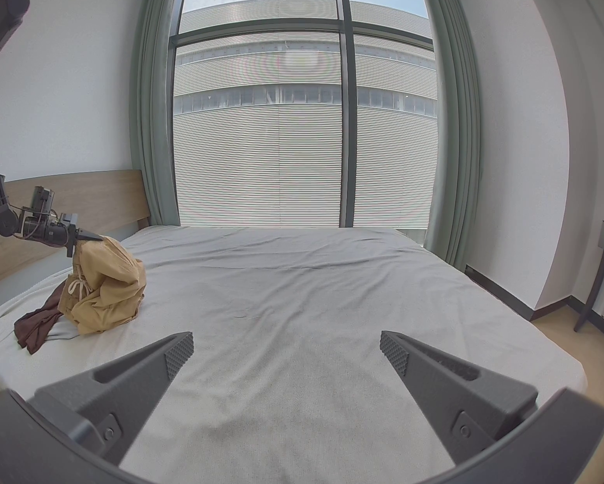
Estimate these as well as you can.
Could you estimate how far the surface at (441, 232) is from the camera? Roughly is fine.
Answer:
142 centimetres
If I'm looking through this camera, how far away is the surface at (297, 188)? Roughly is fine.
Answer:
155 centimetres
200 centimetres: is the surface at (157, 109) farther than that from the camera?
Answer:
no
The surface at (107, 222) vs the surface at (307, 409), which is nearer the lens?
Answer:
the surface at (307, 409)
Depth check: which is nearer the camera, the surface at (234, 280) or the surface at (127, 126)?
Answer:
the surface at (234, 280)
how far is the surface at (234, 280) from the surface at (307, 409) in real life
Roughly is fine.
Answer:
52 centimetres
